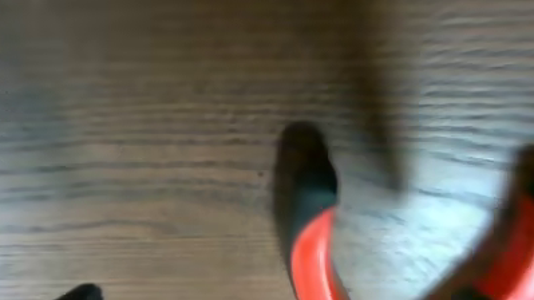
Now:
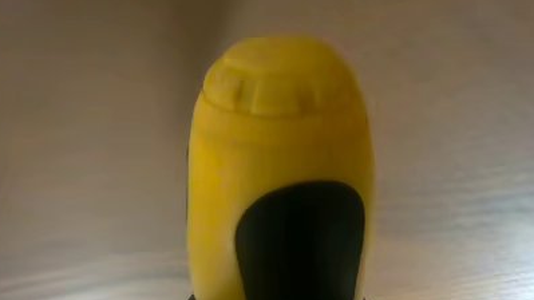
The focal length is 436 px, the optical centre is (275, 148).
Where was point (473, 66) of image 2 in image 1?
out of view
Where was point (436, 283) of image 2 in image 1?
out of view
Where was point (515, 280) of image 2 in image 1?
out of view
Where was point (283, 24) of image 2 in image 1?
out of view
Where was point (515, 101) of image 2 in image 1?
out of view
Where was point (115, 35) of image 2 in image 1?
out of view
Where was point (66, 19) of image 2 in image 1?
out of view
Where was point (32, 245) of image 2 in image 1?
out of view
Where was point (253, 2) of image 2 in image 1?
out of view
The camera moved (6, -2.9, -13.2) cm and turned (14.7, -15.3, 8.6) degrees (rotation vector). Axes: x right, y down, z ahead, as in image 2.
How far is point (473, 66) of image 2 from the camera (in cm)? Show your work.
Same point in image 1: out of view, so can't triangulate
Depth by eye ~ 18.2 cm
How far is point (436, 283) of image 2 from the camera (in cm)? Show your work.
Same point in image 1: out of view, so can't triangulate
Depth by eye ~ 20.7 cm
